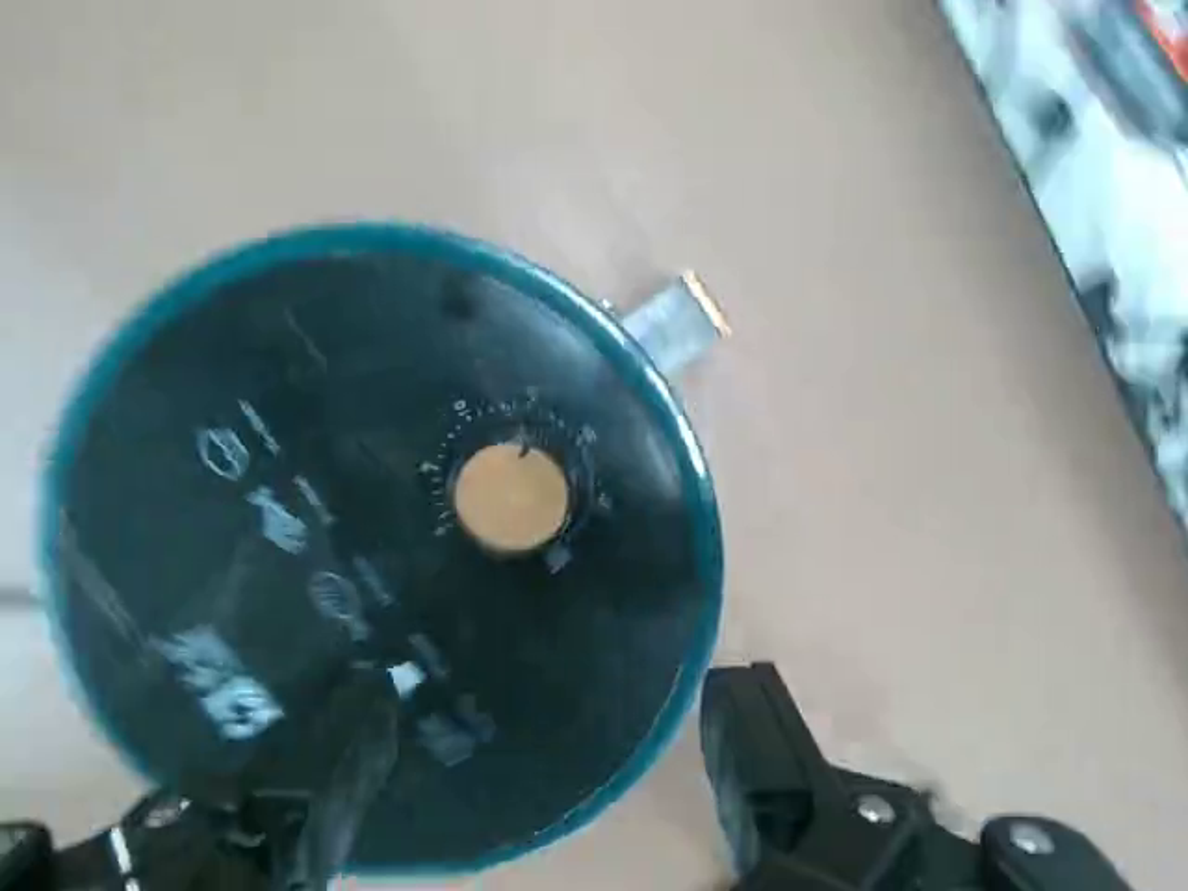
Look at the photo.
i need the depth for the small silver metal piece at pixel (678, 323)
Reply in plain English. The small silver metal piece at pixel (678, 323) has a depth from the camera of 33.2 centimetres.
